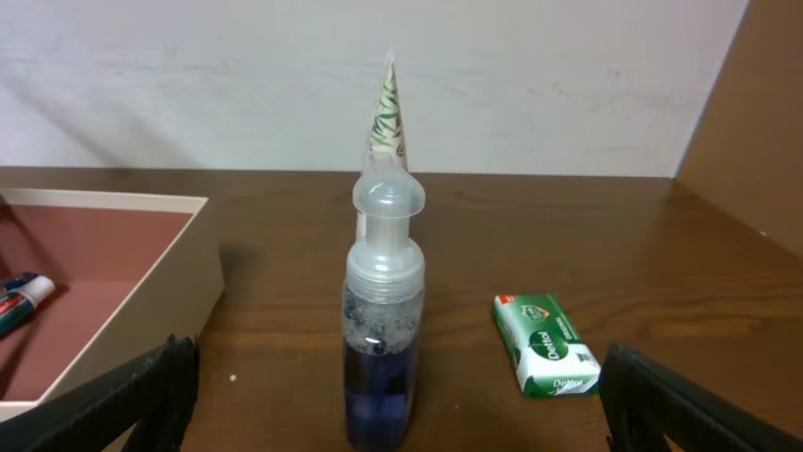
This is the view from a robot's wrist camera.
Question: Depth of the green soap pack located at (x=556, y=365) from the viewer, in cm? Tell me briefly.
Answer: That's 28.1 centimetres.

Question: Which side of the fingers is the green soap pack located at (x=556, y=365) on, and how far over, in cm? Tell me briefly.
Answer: Approximately 10.9 centimetres right.

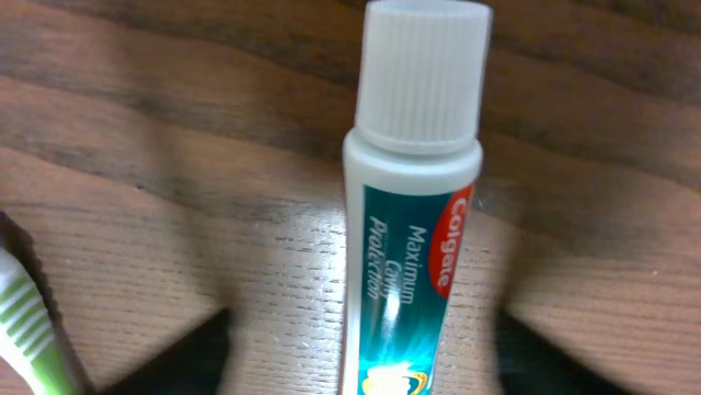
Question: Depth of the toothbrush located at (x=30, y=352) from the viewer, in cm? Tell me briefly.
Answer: That's 9.2 centimetres.

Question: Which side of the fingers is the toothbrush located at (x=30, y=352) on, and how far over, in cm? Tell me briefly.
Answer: Approximately 8.3 centimetres left.

